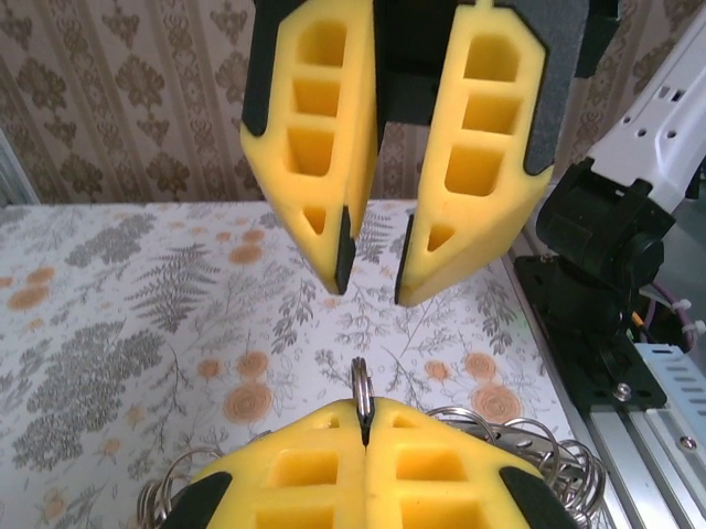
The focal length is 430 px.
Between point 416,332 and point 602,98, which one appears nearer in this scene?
point 416,332

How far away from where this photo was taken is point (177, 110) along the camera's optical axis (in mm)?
613

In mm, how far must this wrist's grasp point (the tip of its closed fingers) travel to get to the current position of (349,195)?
50

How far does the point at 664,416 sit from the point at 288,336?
1.049 ft

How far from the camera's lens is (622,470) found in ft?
0.983

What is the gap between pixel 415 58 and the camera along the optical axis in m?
0.129

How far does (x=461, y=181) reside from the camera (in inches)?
3.75

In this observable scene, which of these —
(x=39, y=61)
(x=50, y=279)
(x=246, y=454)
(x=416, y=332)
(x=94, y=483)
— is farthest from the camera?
(x=39, y=61)

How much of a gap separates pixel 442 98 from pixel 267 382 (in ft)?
1.072

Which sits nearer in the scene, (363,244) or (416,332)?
(416,332)

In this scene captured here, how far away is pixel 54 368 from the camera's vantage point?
0.387m

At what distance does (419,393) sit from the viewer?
0.356 meters

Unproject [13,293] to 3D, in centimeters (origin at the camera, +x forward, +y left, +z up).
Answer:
(47.6, 38.4, -3.2)

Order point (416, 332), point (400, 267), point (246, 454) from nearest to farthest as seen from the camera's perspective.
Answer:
1. point (246, 454)
2. point (400, 267)
3. point (416, 332)

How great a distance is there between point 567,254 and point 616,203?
2.03 inches

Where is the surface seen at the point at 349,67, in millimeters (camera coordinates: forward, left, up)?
(91, 2, 42)

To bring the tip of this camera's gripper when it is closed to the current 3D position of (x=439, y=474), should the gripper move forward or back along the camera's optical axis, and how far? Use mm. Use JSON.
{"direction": "back", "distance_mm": 21}

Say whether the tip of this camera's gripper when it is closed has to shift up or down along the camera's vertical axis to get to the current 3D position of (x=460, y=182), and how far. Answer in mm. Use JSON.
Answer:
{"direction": "up", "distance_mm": 53}

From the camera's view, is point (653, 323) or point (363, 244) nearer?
point (653, 323)

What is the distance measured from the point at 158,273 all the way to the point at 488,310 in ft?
1.219

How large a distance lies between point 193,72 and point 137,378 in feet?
1.367

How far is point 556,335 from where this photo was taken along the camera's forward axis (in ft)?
1.279

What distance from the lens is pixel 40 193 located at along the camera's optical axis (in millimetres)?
703

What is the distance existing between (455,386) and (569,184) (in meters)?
0.187

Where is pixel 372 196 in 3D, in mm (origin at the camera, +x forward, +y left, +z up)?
(682, -25, 108)

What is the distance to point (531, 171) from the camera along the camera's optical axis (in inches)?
3.33

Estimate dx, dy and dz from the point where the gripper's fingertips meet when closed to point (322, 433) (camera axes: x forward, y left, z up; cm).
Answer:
(-1.8, 0.8, 0.5)
